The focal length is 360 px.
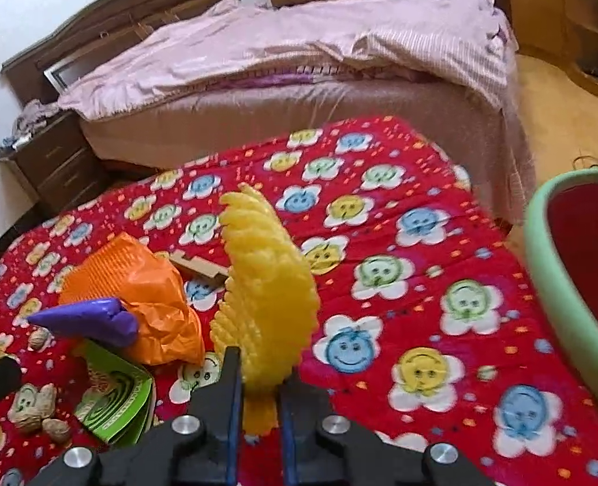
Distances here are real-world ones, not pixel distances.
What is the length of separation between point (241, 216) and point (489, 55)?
0.820m

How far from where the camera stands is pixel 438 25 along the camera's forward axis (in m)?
0.706

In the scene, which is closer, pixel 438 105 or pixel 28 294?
pixel 28 294

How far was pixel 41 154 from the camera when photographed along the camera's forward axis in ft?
4.608

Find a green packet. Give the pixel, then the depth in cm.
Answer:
[114,401], 18.0 cm

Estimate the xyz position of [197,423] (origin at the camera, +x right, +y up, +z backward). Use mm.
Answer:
(-22, -41, -70)

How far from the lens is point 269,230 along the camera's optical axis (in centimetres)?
10.3

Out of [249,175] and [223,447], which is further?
[249,175]

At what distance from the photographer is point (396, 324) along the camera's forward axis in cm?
18.9

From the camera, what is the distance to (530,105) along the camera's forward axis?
151.1 cm

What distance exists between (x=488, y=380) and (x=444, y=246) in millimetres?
95

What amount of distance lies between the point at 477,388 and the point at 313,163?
24.7 centimetres

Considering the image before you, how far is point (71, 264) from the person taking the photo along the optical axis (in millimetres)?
316

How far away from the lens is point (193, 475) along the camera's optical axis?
59mm

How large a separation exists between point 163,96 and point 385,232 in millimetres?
1192

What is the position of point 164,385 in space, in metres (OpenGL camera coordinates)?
(-0.079, -0.085, -0.188)

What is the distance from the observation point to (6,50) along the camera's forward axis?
1280 millimetres

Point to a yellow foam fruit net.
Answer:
[264,294]

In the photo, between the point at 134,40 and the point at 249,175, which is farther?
the point at 134,40
